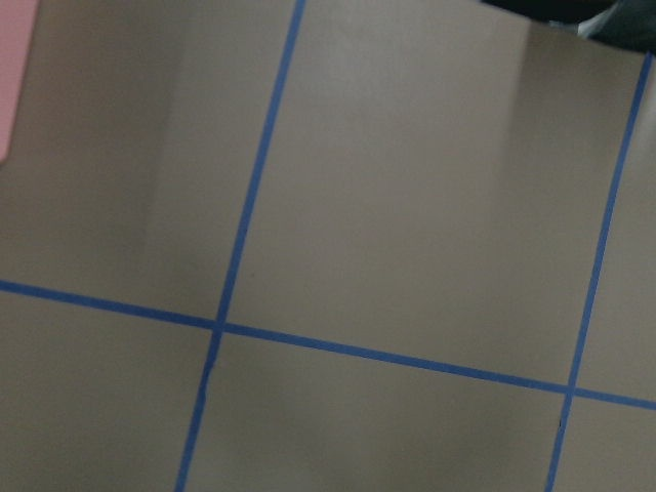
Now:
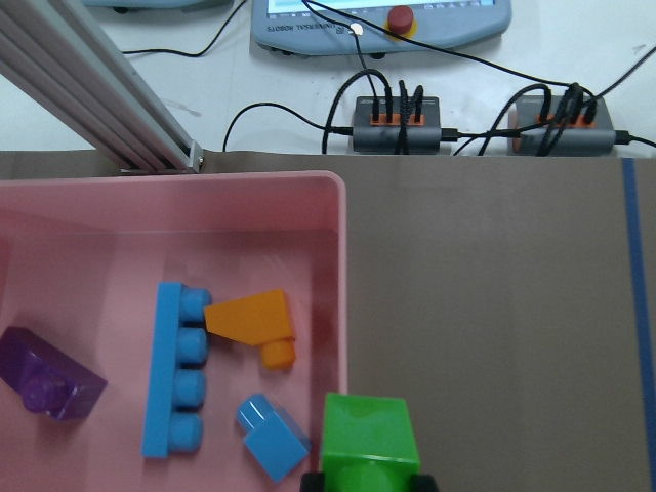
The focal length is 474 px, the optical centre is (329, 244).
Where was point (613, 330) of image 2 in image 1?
[247, 26]
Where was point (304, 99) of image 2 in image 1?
out of view
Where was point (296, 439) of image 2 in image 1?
out of view
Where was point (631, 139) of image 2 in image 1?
out of view
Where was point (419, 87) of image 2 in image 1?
out of view
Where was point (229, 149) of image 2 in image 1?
out of view
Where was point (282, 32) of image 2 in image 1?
out of view
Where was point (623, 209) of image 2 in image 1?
out of view
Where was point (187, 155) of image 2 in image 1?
out of view
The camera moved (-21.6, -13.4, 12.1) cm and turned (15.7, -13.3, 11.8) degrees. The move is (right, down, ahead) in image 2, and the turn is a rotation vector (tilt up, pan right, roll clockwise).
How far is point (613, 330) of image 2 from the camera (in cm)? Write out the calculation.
Match in image 1: (247, 26)
Lens distortion: small
Without the rotation = (247, 26) rotated by (-15.7, 13.3, -11.8) degrees = (334, 179)
Shift in x = 334 - 613 = -279 px
Pixels from centre = 334 - 329 = 5 px
Depth = (focal length × move right - pixels from centre × move ahead) / shift = (474 × (-21.6) - 5 × 12.1) / (-279) = (-10238.4 - 60.5) / (-279) = -10298.9 / (-279) = 36.9 cm
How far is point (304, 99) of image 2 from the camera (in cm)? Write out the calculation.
Match in image 1: out of view, so can't triangulate
Depth by eye ≈ 56.6 cm
